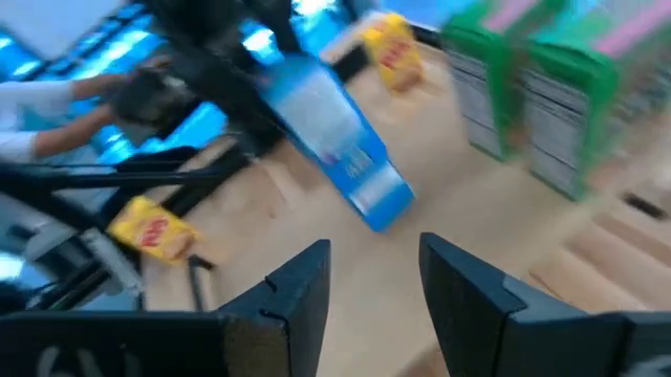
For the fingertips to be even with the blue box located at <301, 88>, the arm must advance 11.2 cm.
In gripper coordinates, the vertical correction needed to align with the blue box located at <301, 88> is 4.1 cm up.
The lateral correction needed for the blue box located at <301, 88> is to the left.
